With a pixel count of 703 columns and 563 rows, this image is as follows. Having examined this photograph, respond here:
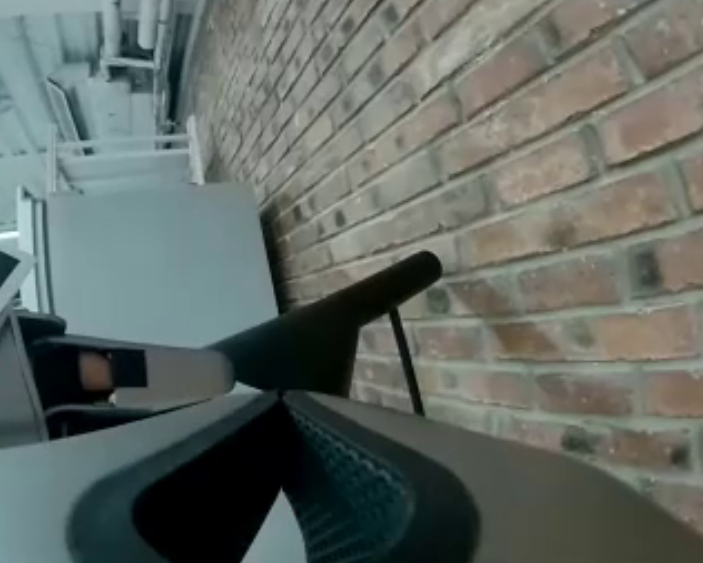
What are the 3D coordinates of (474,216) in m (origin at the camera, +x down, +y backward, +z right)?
(-0.074, -0.395, 0.149)

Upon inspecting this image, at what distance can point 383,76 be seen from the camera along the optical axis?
0.447 m

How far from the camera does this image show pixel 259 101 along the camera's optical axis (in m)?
0.803

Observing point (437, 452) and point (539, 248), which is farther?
point (539, 248)

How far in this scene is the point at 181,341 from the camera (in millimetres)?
646

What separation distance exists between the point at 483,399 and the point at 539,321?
13.8 centimetres

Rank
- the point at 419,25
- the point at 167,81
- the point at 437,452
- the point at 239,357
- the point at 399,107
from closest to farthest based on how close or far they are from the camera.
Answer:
the point at 437,452 < the point at 239,357 < the point at 419,25 < the point at 399,107 < the point at 167,81

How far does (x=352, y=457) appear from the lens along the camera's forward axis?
81 mm

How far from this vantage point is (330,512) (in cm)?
8.8

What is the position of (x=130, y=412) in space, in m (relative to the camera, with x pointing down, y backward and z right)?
(0.067, -0.138, -0.102)

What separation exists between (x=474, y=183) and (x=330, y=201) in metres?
0.315

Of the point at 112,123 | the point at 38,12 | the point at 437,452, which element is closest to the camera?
the point at 437,452

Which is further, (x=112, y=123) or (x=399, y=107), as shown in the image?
(x=112, y=123)

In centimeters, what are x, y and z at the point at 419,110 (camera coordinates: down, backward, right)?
(-22.5, -41.5, 9.7)

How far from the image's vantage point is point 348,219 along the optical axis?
1.973 ft

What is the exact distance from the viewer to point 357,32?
0.459 metres

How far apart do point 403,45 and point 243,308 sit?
1.967ft

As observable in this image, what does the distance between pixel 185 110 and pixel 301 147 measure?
57.26 inches

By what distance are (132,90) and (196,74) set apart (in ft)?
1.778

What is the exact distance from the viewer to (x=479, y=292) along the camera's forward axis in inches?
16.31

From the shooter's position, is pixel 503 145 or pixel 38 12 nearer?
pixel 503 145

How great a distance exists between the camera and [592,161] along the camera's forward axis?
0.273 metres

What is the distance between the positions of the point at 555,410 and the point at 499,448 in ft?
1.157
